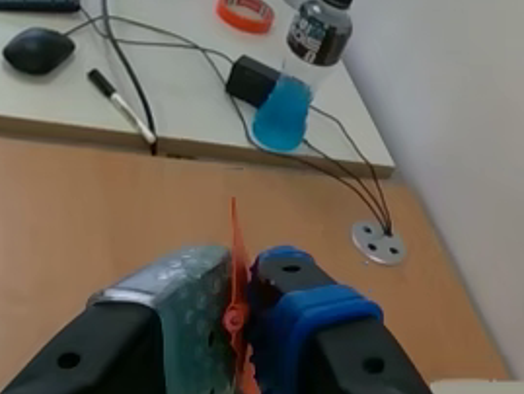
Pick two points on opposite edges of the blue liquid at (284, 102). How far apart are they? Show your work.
Real span ≈ 9.2 cm
Endpoints: (275, 148), (289, 77)
Apparent span = sqrt((289 - 275)^2 + (148 - 77)^2) = 72 px
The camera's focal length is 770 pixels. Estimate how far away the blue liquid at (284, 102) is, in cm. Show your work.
Distance = focal length * real span / apparent span = 770 * 9.2 / 72 = 98.4 cm
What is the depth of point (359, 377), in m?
0.090
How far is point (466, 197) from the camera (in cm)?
96.3
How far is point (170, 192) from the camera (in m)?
0.863
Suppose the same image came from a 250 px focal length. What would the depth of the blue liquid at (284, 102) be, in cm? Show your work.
Distance = focal length * real span / apparent span = 250 * 9.2 / 72 = 31.9 cm
